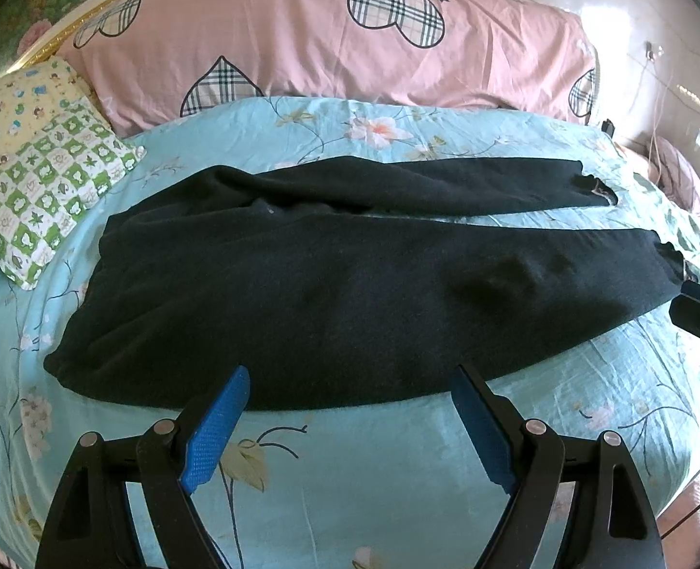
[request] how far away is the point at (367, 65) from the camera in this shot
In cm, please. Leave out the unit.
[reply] 46.0
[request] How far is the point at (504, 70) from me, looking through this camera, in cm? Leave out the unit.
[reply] 47.0
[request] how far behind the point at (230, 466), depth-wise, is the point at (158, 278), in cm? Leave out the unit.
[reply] 8.4
